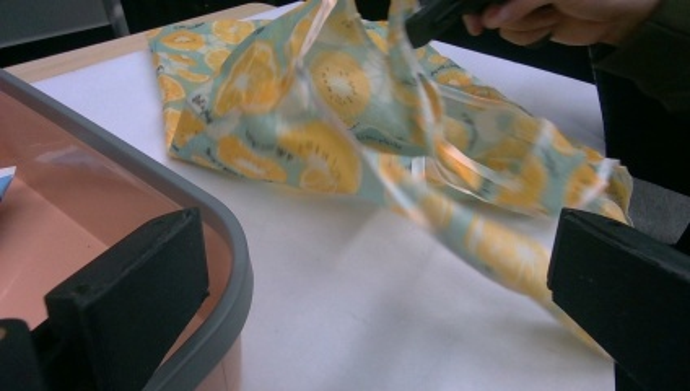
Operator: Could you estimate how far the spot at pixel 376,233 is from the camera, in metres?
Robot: 0.242 metres.
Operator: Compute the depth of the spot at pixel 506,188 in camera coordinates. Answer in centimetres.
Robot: 27.3 centimetres.
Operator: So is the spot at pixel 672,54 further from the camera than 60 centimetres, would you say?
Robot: No.
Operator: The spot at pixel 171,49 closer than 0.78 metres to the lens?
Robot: Yes.
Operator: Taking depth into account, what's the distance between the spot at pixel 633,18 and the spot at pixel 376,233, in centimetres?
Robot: 26.0 centimetres.
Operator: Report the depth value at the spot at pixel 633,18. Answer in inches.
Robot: 10.7 inches.
